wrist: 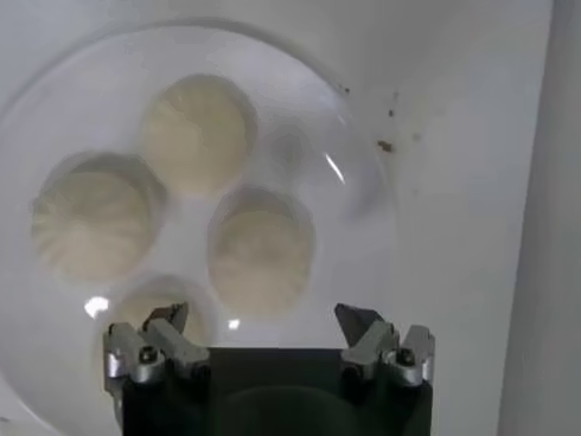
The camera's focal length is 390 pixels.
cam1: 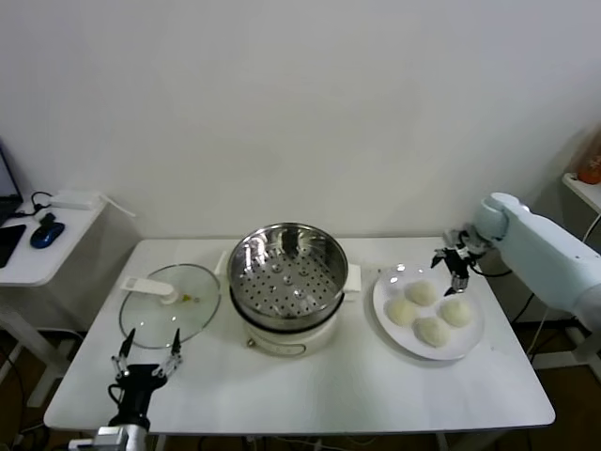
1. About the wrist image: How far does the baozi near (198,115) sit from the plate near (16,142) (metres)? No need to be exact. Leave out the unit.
0.13
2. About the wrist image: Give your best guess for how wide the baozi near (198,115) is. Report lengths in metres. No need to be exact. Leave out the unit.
0.09
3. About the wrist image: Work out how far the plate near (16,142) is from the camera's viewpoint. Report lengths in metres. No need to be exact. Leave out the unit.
0.27
